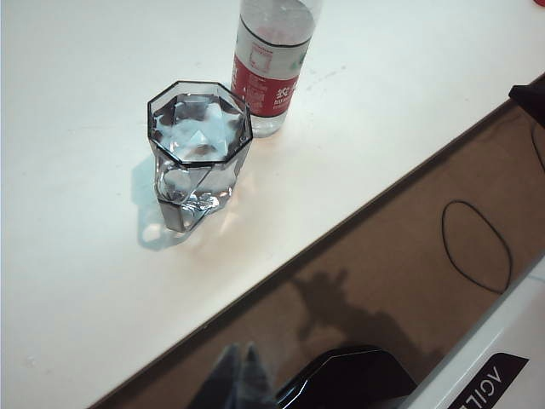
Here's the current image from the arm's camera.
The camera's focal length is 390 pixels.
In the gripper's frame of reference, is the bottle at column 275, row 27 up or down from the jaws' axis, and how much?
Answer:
It's 0.054 m up in the gripper's frame.
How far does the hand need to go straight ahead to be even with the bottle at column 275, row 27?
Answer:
Around 0.269 m to go.
